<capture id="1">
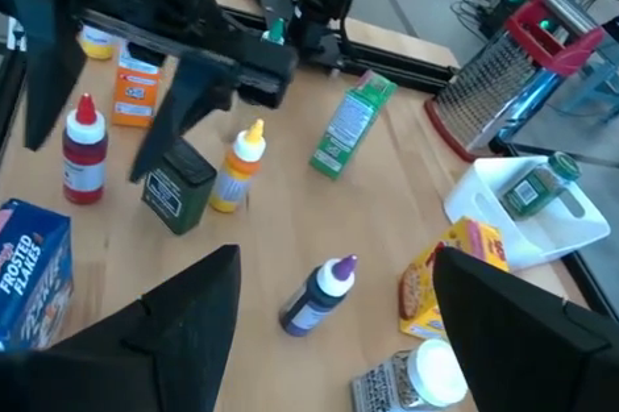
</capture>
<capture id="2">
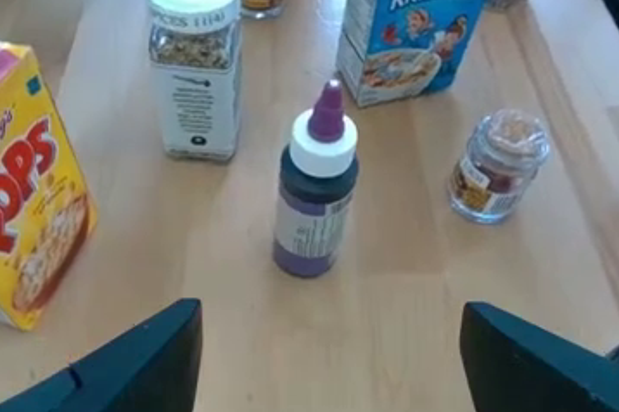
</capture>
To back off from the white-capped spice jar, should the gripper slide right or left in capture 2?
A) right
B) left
A) right
